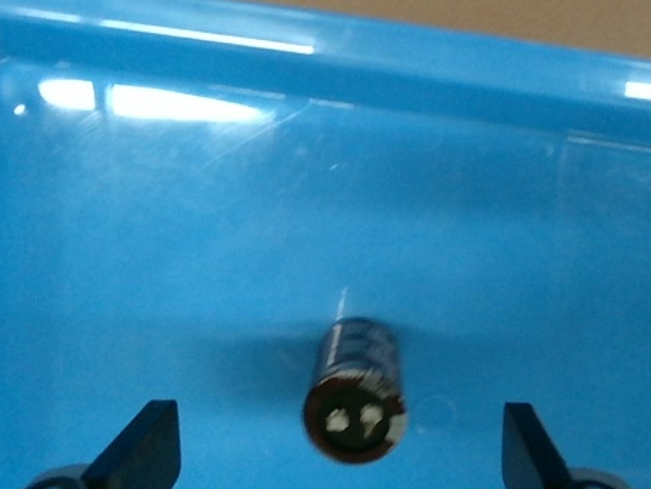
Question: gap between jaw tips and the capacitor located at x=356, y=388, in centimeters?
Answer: 1.8

